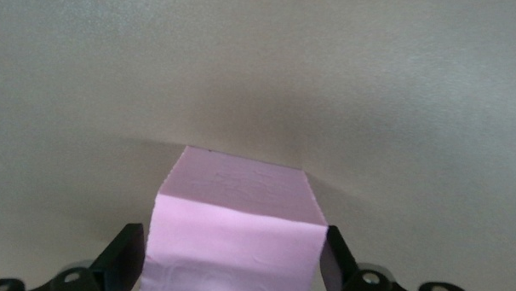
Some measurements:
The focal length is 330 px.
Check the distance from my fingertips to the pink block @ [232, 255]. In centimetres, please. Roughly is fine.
5
